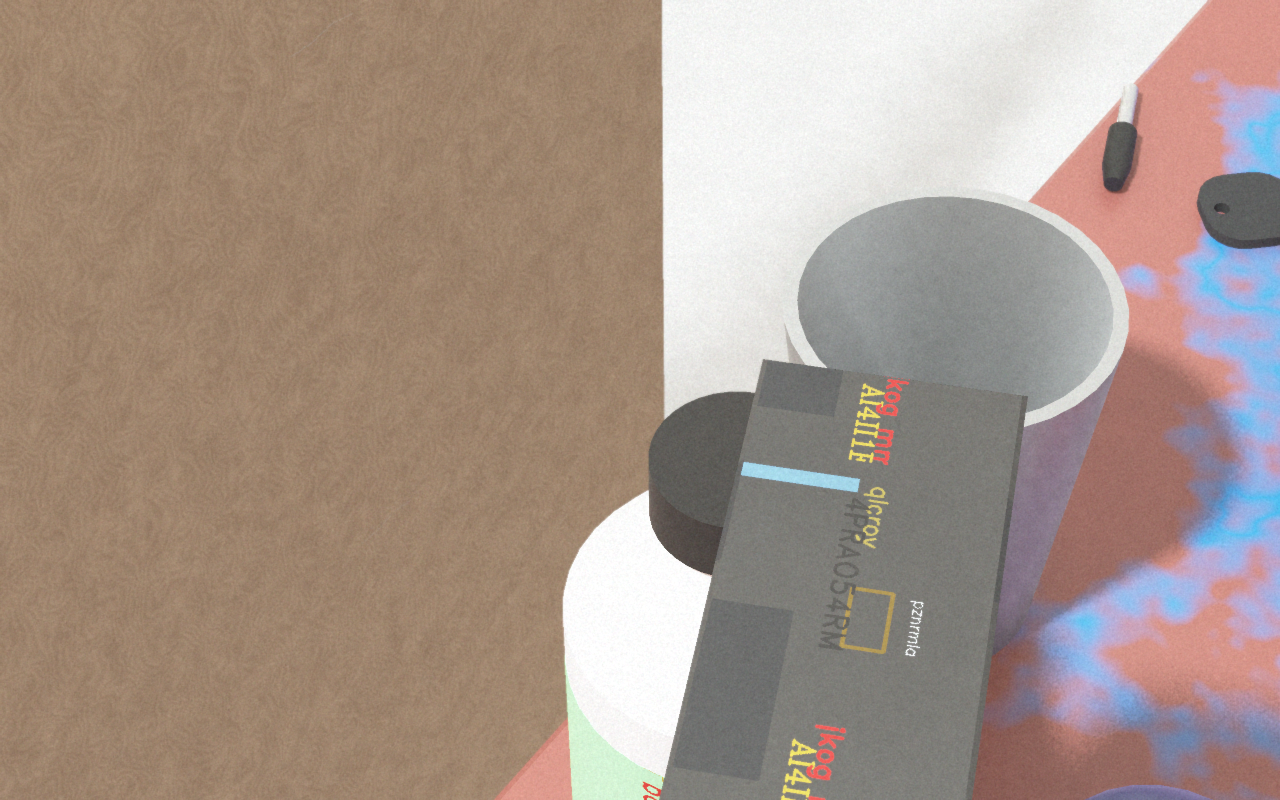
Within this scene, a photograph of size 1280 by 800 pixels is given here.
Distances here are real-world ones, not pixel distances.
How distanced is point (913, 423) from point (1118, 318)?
6.33 inches

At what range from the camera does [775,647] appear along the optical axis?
0.325 meters

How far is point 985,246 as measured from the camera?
1.737ft

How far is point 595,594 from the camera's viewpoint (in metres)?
0.444

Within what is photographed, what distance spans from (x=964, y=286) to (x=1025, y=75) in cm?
127.8

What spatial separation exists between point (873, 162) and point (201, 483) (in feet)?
2.840

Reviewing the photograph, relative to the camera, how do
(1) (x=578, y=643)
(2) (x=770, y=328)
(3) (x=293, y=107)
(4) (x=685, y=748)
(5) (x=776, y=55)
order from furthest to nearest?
(5) (x=776, y=55)
(2) (x=770, y=328)
(3) (x=293, y=107)
(1) (x=578, y=643)
(4) (x=685, y=748)

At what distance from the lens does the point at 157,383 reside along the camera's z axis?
0.891 m

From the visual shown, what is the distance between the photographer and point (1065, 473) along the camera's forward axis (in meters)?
0.507

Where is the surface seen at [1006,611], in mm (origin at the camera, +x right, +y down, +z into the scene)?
(77, 45, 541)

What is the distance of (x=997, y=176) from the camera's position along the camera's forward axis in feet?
5.625

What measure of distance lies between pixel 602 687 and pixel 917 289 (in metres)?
0.139

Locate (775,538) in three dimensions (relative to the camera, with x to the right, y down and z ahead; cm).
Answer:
(1.8, 1.8, 33.6)

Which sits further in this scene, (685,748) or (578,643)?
(578,643)

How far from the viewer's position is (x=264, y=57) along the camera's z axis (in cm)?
85.9

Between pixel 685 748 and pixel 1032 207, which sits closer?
pixel 685 748

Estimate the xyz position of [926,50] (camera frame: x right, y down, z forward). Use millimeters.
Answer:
(201, -245, 1803)

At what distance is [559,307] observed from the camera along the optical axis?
1.123 meters

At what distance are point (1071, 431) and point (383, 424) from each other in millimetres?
576

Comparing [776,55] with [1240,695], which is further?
[776,55]

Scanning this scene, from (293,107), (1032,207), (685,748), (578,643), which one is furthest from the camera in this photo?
(293,107)

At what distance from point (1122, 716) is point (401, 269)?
505mm

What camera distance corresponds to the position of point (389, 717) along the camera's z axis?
1.160 m
